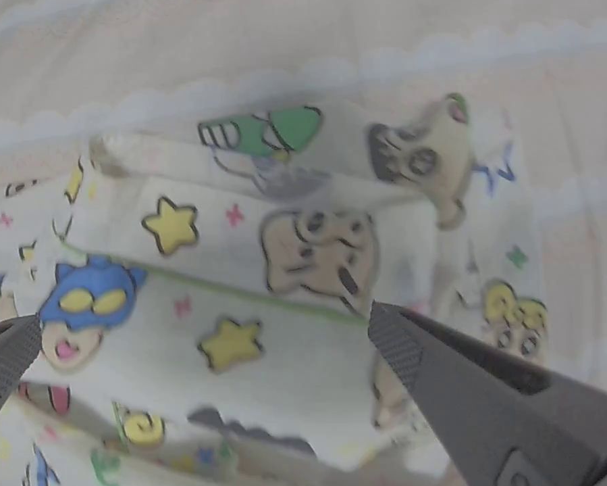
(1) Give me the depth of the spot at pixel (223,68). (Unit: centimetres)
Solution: 13.9
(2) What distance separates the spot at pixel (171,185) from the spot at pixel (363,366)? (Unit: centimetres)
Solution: 9.1
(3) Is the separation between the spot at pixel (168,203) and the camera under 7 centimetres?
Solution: No
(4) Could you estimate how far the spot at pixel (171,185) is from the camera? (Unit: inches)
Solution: 4.9
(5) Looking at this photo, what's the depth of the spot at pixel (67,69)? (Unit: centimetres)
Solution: 13.2
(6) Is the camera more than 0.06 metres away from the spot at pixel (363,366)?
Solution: Yes
